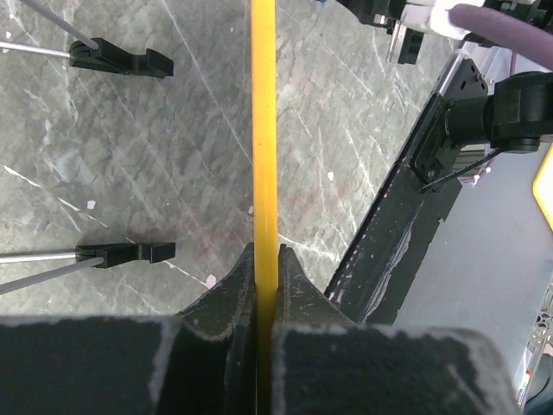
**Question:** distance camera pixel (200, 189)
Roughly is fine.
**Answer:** approx. 35 cm

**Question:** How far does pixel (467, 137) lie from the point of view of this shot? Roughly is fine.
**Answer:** approx. 48 cm

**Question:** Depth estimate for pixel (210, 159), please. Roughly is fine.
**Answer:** approx. 35 cm

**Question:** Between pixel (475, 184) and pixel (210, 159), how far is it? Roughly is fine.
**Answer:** approx. 42 cm

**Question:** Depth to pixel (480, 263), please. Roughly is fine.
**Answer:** approx. 59 cm

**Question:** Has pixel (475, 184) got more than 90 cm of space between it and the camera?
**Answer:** no

